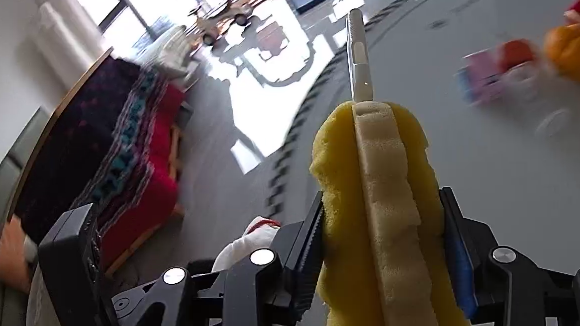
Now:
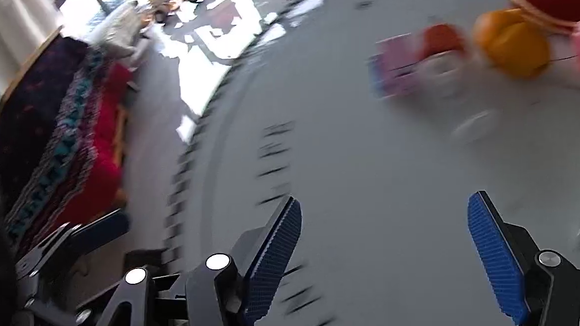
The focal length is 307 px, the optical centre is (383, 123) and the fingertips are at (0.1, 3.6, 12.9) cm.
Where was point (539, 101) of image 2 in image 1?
out of view
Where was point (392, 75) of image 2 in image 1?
[482, 84]
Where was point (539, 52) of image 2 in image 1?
out of view
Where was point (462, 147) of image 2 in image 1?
[543, 141]
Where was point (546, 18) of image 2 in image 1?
out of view
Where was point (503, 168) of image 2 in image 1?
[577, 155]
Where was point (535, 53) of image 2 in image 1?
out of view
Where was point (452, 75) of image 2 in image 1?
[530, 82]
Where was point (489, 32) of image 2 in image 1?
[556, 45]
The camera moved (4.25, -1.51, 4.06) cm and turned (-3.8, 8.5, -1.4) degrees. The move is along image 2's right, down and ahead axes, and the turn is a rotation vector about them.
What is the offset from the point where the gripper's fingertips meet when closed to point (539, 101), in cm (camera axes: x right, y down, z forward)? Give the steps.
Same point in image 1: out of view, so can't triangulate
Estimated depth ≈ 21.3 cm
Right of the camera ≈ 12.0 cm
Down from the camera ≈ -1.7 cm
From the fingertips = (right, down, depth) − fingertips = (12.0, -1.7, 21.3) − (0.1, 3.6, 12.9) = (11.9, -5.3, 8.4) cm
If I closed now, would that point be between the fingertips? no
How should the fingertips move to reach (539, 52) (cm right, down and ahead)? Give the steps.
Same point in image 1: out of view, so can't triangulate
Estimated depth ≈ 19.7 cm
Right of the camera ≈ 11.3 cm
Down from the camera ≈ -5.2 cm
From the fingertips = (right, down, depth) − fingertips = (11.3, -5.2, 19.7) − (0.1, 3.6, 12.9) = (11.2, -8.8, 6.8) cm
If I closed now, would that point be between the fingertips? no
